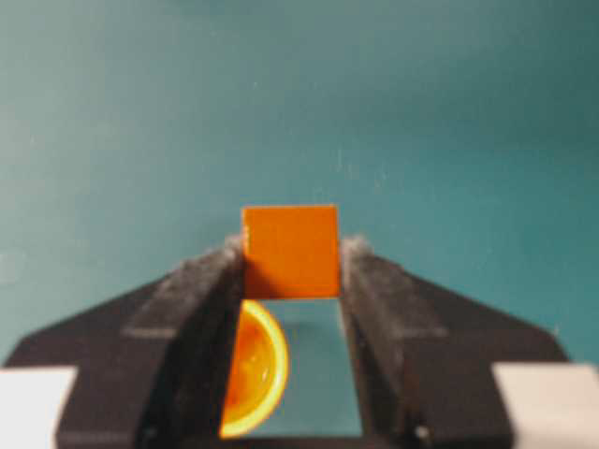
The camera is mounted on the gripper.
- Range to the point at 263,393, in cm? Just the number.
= 27.4
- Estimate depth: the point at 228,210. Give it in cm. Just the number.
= 33.2
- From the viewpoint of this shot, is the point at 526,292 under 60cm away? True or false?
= True.
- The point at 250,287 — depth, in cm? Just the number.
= 15.4
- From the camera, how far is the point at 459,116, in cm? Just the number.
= 35.4
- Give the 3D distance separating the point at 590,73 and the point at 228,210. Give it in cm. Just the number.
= 23.2
